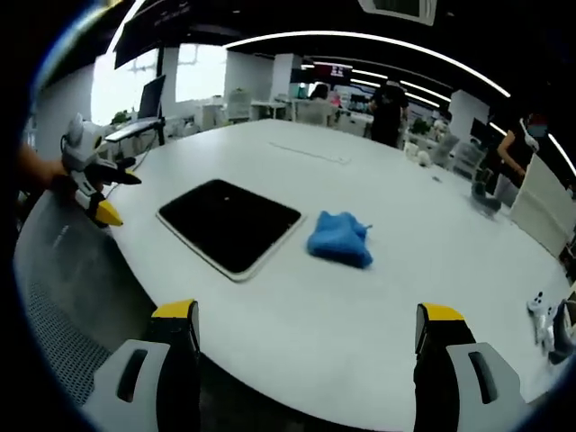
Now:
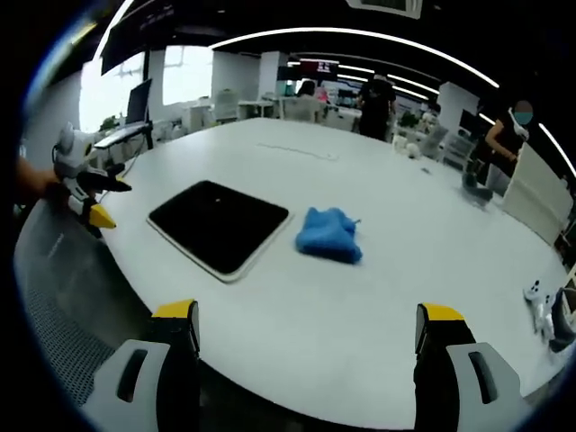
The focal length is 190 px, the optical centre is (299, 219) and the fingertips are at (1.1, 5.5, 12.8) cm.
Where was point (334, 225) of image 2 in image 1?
[346, 229]
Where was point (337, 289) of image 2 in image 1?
[346, 292]
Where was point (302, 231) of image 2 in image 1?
[314, 234]
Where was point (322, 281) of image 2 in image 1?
[332, 284]
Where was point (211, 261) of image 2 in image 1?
[221, 259]
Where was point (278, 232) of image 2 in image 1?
[290, 234]
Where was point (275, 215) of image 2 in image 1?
[287, 217]
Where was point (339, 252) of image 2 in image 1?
[349, 256]
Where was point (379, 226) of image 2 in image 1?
[389, 230]
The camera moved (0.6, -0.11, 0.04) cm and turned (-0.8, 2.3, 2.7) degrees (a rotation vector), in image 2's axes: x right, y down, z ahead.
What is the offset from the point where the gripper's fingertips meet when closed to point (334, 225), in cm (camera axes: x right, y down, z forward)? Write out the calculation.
In image 1: (346, 229)
Lens distortion: small
Without the rotation = (346, 229) rotated by (0.8, -2.3, -2.7) degrees = (338, 224)
Shift in x = 338 - 334 = 4 px, too small to triangulate
Estimated depth: about 25.6 cm
Right of the camera = (x - centre x) * depth / focal length = (334 - 299) * 25.6 / 190 = 4.7 cm
Down from the camera = (y - centre y) * depth / focal length = (225 - 219) * 25.6 / 190 = 0.8 cm
Offset = (right, down, depth) - fingertips = (4.7, 0.8, 25.6) - (1.1, 5.5, 12.8) = (3.6, -4.7, 12.8) cm
If I closed now, would that point be between the fingertips? no
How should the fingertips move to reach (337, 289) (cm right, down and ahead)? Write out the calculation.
In image 1: (346, 292)
Lens distortion: small
Without the rotation = (346, 292) rotated by (0.8, -2.3, -2.7) degrees = (341, 286)
Shift in x = 341 - 337 = 4 px, too small to triangulate
Estimated depth: about 21.0 cm
Right of the camera: about 4.5 cm
Down from the camera: about 8.2 cm
Offset = (right, down, depth) - fingertips = (4.5, 8.2, 21.0) - (1.1, 5.5, 12.8) = (3.4, 2.7, 8.2) cm
If I closed now, would that point be between the fingertips? no
